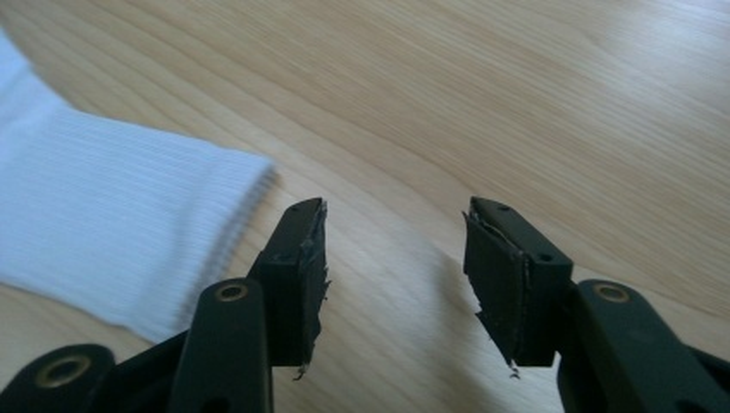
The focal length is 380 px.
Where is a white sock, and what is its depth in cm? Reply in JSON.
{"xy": [129, 198], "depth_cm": 13.9}
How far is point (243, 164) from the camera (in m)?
0.136
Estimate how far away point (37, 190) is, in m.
0.144
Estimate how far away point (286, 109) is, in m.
0.159
